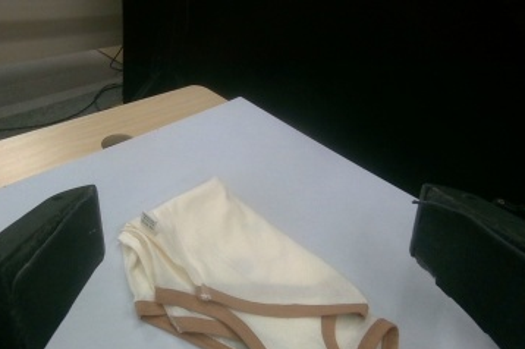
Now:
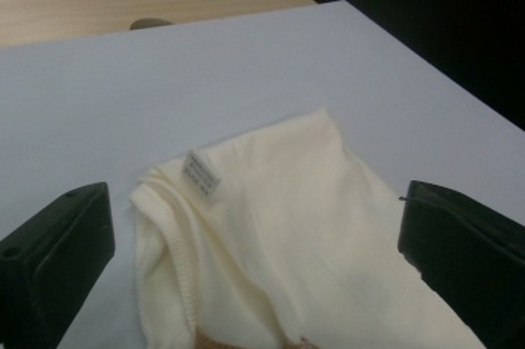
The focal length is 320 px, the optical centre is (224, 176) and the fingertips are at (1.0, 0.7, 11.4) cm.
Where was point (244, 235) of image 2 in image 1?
[174, 246]
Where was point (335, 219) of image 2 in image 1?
[223, 233]
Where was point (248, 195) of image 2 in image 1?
[176, 228]
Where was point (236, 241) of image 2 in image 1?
[170, 249]
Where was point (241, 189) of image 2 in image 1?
[172, 226]
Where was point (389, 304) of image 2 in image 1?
[252, 269]
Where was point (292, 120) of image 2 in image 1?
[197, 187]
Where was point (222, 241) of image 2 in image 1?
[163, 250]
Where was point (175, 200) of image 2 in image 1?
[139, 236]
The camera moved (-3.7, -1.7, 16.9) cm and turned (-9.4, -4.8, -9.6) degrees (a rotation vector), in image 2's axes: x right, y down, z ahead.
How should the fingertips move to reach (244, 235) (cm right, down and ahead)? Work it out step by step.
In image 1: (174, 246)
Lens distortion: small
Corrected for the turn = (174, 246) rotated by (9.4, 4.8, 9.6) degrees = (196, 185)
Parallax in y = 185 − 235 = -50 px
Pixels from centre = 185 − 176 = 9 px
Depth = (focal length × move down − pixels from centre × move ahead) ÷ parallax = (320 × (-1.7) − 9 × 16.9) ÷ (-50) = (-544 − 152.1) ÷ (-50) = -696.1 ÷ (-50) = 13.9 cm
Right of the camera = (x − centre x) × depth ÷ focal length = (244 − 224) × 13.9 ÷ 320 = 0.9 cm
Down from the camera = (y − centre y) × depth ÷ focal length = (235 − 176) × 13.9 ÷ 320 = 2.6 cm
From the fingertips = (right, down, depth) − fingertips = (0.9, 2.6, 13.9) − (1.0, 0.7, 11.4) = (-0.1, 1.9, 2.5) cm
Between the fingers? no
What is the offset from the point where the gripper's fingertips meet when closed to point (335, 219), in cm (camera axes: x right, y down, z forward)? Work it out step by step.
In image 1: (223, 233)
Lens distortion: small
Corrected for the turn = (223, 233) rotated by (9.4, 4.8, 9.6) degrees = (245, 181)
Parallax in x = 245 − 335 = -90 px
Pixels from centre = 245 − 224 = 21 px
Depth = (focal length × move right − pixels from centre × move ahead) ÷ parallax = (320 × (-3.7) − 21 × 16.9) ÷ (-90) = (-1184 − 354.9) ÷ (-90) = -1538.9 ÷ (-90) = 17.1 cm
Right of the camera = (x − centre x) × depth ÷ focal length = (335 − 224) × 17.1 ÷ 320 = 5.9 cm
Down from the camera = (y − centre y) × depth ÷ focal length = (219 − 176) × 17.1 ÷ 320 = 2.3 cm
From the fingertips = (right, down, depth) − fingertips = (5.9, 2.3, 17.1) − (1.0, 0.7, 11.4) = (4.9, 1.6, 5.7) cm
Between the fingers? no
